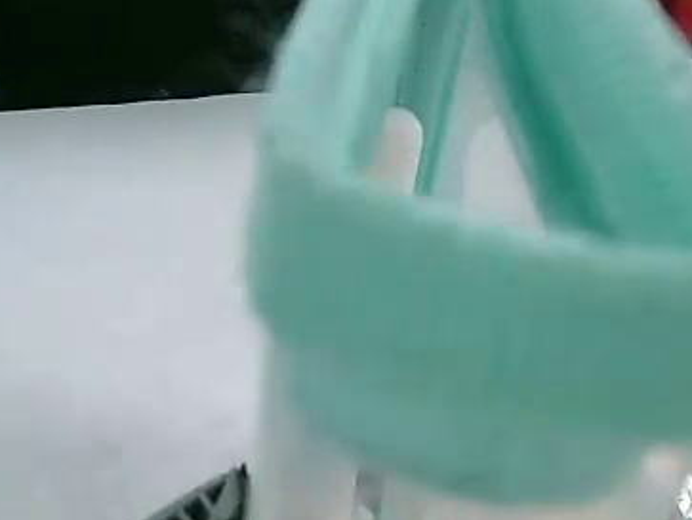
i need the depth for point x=84, y=368
Options: 15.3 centimeters | 32.0 centimeters
32.0 centimeters
Find the depth of point x=40, y=475.
Options: 18.6 centimeters | 42.8 centimeters | 28.2 centimeters
28.2 centimeters
How far away from the viewer does point x=31, y=2 sit?
Options: 93.6 centimeters | 58.8 centimeters
58.8 centimeters
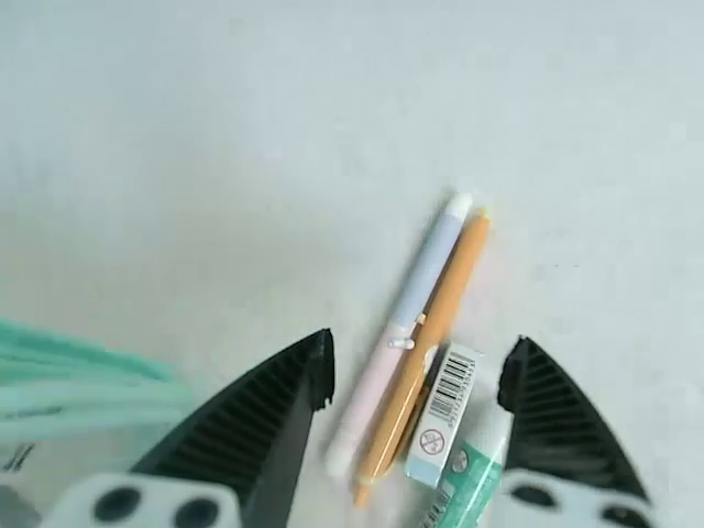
i need the depth for the pale pen at x=413, y=298
Options: 49.1 centimeters | 23.8 centimeters
23.8 centimeters
Find the depth of the eraser at x=440, y=413.
Options: 45.5 centimeters | 31.4 centimeters | 65.9 centimeters | 21.7 centimeters
21.7 centimeters
How far away from the viewer does the orange pen at x=440, y=319 sit?
Options: 36.5 centimeters | 23.0 centimeters
23.0 centimeters
